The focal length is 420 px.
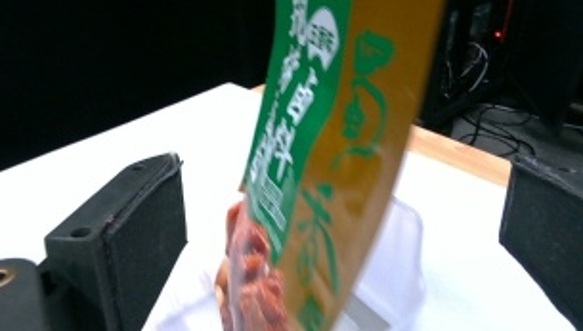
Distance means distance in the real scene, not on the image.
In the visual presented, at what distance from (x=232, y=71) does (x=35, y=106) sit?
55.5 cm

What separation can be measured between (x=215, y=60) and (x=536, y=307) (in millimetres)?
1162

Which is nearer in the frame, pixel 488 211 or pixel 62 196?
pixel 488 211

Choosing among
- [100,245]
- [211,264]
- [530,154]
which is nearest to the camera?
[100,245]

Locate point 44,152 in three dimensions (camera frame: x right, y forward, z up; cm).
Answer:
(-62.9, 108.1, 3.4)

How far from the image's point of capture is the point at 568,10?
1337 mm

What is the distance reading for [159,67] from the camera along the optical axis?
1182 mm

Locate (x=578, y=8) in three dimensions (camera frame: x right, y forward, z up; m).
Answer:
(0.926, 1.291, 0.507)

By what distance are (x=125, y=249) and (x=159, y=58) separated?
1.19m

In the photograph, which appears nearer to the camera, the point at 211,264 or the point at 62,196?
the point at 211,264

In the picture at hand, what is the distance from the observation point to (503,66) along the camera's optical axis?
1.80 meters

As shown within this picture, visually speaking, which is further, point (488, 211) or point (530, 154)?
point (530, 154)

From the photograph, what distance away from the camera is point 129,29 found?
1090 millimetres

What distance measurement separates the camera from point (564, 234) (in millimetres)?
77

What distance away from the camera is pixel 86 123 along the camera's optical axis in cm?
112.0

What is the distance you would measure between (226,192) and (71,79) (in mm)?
841

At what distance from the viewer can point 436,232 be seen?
1.117 feet

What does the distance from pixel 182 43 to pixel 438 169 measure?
0.97m

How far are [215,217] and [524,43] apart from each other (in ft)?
5.58

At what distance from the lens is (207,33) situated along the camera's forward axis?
1232 millimetres

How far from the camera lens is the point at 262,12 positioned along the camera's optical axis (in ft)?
4.34

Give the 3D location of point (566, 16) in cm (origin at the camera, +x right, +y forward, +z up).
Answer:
(93.1, 135.4, 50.4)

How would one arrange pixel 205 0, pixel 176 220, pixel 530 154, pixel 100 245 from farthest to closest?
pixel 530 154 > pixel 205 0 > pixel 176 220 > pixel 100 245
